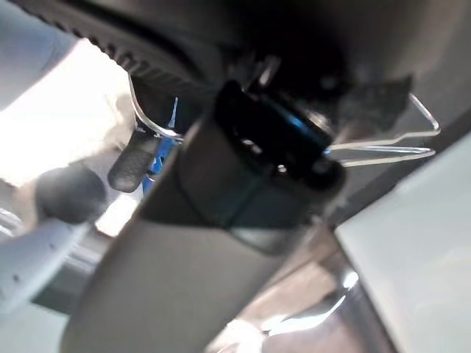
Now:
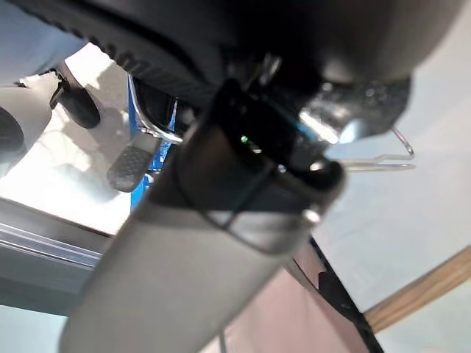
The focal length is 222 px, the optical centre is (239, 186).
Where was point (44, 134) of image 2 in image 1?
hidden
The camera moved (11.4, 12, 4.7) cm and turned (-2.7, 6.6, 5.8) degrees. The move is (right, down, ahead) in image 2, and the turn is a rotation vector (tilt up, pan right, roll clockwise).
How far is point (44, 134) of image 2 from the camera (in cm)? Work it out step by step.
In image 1: hidden, so can't triangulate
Depth by eye ~ 53.0 cm
